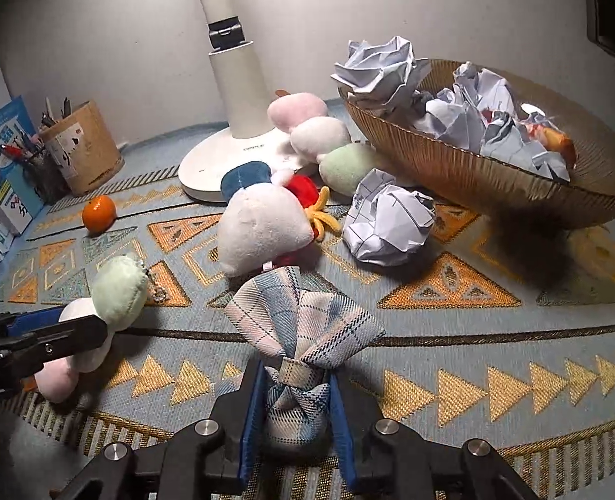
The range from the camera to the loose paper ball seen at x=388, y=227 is 6.0 in.
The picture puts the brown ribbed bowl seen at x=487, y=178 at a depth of 5.0 in.
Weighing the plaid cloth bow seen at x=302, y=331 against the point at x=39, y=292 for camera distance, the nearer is the plaid cloth bow seen at x=302, y=331.
